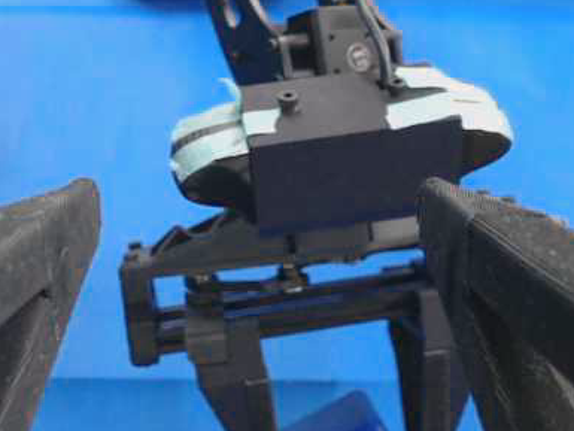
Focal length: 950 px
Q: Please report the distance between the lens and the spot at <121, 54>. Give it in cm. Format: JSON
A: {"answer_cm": 56.2}
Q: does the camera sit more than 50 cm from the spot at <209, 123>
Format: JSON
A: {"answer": false}
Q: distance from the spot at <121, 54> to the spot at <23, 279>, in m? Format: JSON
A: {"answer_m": 0.452}
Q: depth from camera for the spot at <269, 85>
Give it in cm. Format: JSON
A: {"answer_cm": 26.3}
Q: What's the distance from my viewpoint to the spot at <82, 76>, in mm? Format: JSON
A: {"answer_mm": 548}
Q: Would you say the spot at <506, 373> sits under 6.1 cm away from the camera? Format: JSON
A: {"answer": false}
